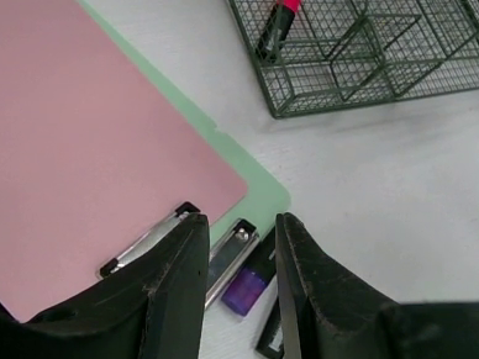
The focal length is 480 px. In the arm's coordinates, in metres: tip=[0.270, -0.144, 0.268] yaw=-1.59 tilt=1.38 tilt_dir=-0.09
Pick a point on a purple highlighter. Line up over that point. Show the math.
Purple highlighter: pixel (246, 290)
Going straight down, the gripper lands at: (127, 339)
Offset right in the image ≈ 0.091 m
Offset up in the image ≈ 0.043 m
Image right, in the arm's axes = (cos(yaw), sin(yaw)) = (cos(-1.59), sin(-1.59)) = (-0.019, -1.000)
Image up, in the arm's axes = (-sin(yaw), cos(yaw)) = (1.000, -0.019)
Move = offset right · image right + offset up · image up = 0.091 · (-0.019, -1.000) + 0.043 · (1.000, -0.019) = (0.041, -0.092) m
Goal = tip + move = (0.270, -0.144) + (0.041, -0.092) = (0.311, -0.236) m
Distance to move = √(0.041² + (-0.092)²) = 0.101 m
Lined up before the move (within 0.02 m)? 0.101 ≥ 0.02, so no
